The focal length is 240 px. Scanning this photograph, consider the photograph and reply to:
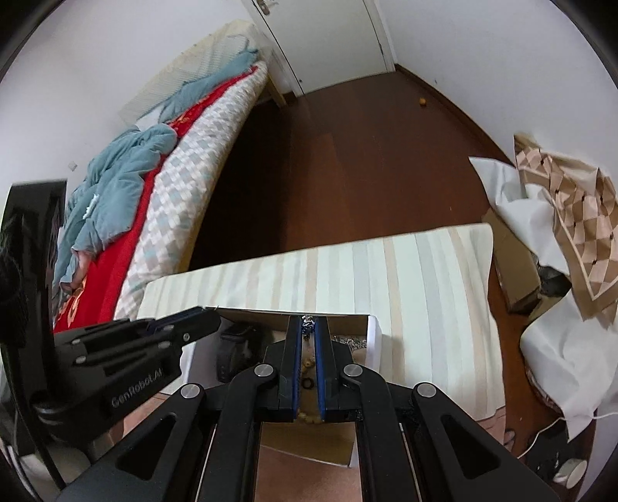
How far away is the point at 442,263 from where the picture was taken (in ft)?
0.77

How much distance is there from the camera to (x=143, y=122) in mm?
1435

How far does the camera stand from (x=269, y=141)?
1.43m

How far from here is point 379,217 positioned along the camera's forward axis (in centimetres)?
83.4

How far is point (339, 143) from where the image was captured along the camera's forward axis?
1.14 m

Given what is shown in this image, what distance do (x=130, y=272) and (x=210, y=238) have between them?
0.73 meters

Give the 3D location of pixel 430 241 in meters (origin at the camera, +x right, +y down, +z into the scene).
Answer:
(0.144, -0.024, 0.251)

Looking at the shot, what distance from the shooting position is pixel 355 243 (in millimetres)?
288

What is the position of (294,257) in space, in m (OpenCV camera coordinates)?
(-0.017, -0.007, 0.313)

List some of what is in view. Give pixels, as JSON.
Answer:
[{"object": "small dark ring", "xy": [308, 383]}, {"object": "black watch band", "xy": [228, 350]}]

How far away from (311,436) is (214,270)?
0.28 metres

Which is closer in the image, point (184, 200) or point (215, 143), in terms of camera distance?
point (184, 200)

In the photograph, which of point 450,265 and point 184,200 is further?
point 184,200

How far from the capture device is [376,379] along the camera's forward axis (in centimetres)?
7.1

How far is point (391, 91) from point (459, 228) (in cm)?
160.8

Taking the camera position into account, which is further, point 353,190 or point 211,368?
point 353,190

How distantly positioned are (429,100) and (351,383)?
5.430 ft

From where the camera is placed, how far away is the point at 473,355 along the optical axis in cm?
17.6
